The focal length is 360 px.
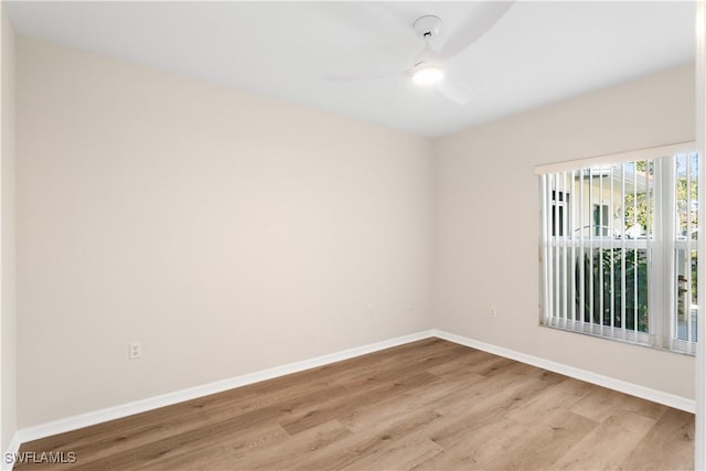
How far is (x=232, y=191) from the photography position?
3.06 m

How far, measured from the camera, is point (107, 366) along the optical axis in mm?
2523

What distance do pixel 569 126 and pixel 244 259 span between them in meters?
3.15

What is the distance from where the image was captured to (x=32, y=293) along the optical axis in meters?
2.29

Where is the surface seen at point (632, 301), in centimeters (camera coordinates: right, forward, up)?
(232, 303, -55)

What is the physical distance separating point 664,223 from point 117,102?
4160mm

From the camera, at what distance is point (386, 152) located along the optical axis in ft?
13.7

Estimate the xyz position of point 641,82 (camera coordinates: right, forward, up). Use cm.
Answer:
(228, 288, 121)

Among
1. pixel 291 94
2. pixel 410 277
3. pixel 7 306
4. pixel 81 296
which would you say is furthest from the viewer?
pixel 410 277

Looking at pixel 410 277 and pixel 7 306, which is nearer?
pixel 7 306

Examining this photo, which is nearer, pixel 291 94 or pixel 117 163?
pixel 117 163

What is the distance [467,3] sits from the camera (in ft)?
6.45

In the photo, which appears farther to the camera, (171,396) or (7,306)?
(171,396)

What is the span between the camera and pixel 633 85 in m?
2.92

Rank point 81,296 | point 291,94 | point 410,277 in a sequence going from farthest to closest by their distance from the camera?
1. point 410,277
2. point 291,94
3. point 81,296

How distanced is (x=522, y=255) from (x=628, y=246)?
89 centimetres

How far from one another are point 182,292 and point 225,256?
16.8 inches

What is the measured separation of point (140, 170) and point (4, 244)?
93cm

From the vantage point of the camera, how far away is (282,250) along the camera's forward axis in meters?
3.35

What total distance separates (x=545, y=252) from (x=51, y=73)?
419 cm

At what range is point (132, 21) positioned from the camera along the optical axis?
2150mm

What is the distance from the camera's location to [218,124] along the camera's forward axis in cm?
300

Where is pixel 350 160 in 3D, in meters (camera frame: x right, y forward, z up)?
(-0.03, 3.86, 0.79)
